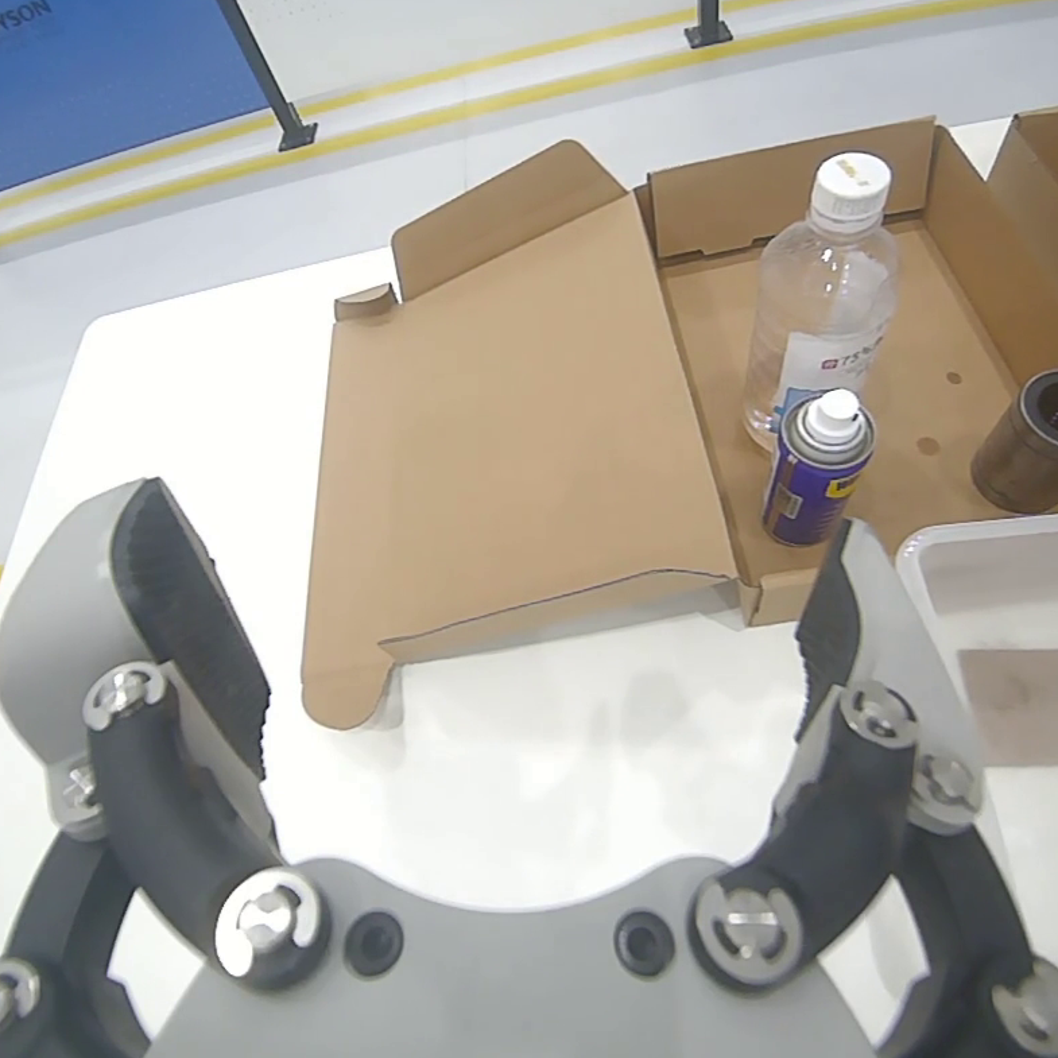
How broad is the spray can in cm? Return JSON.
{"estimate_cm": 4}
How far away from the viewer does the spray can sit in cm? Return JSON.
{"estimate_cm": 31}
